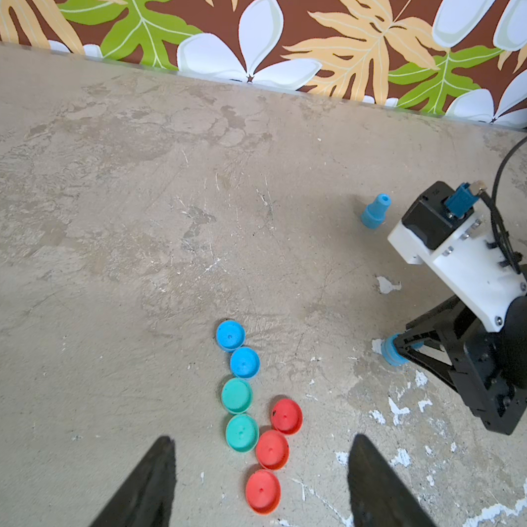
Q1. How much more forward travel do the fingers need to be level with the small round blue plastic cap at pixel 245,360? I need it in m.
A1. 0.164 metres along the approach axis.

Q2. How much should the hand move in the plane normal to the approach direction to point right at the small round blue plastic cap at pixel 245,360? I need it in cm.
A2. Shift 1.8 centimetres left and 11.4 centimetres down.

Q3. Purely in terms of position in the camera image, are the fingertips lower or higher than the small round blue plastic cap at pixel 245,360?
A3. In the camera image, the fingertips appear lower than the small round blue plastic cap at pixel 245,360.

